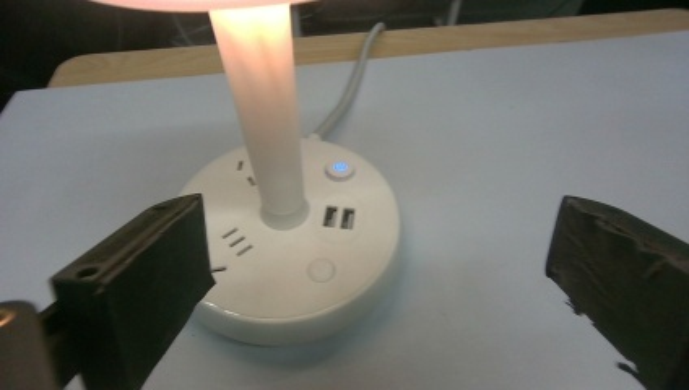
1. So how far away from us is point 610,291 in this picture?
The camera is 71 millimetres from point 610,291.
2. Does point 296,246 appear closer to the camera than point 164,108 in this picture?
yep
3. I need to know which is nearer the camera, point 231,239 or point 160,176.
I'd say point 231,239.
